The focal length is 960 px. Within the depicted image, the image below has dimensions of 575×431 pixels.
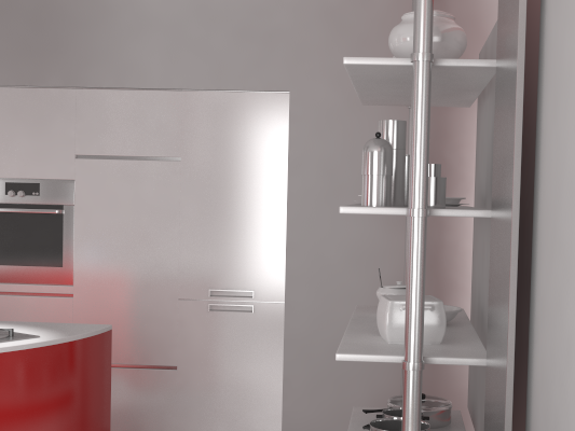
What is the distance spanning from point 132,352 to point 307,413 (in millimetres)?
1047

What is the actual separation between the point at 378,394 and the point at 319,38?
78.7 inches

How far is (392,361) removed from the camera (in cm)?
327

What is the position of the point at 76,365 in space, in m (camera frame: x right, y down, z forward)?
(-0.85, 0.61, 3.90)

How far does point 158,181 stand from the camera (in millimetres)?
5402

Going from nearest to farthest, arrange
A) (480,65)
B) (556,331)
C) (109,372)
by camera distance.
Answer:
(556,331) < (480,65) < (109,372)

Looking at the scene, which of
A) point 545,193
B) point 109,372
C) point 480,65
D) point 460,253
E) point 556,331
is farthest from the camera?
point 460,253

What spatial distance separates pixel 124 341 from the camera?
544 centimetres

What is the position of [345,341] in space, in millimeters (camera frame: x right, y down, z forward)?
(219, 472, 3575)

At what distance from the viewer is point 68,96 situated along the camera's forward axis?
5455 millimetres

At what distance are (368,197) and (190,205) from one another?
2087 millimetres

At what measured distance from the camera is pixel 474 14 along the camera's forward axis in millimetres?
5176

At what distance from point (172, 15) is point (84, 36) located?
0.51 m

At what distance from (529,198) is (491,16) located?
240 cm

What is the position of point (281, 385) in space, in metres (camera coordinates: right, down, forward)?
(-0.04, 0.95, 5.34)

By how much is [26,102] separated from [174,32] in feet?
3.03

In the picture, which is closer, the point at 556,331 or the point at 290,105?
the point at 556,331

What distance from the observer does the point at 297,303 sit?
532cm

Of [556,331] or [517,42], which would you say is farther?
[517,42]

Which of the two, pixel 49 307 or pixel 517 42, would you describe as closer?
pixel 517 42

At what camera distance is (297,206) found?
209 inches

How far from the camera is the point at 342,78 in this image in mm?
5269

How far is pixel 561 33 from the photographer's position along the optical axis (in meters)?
2.24
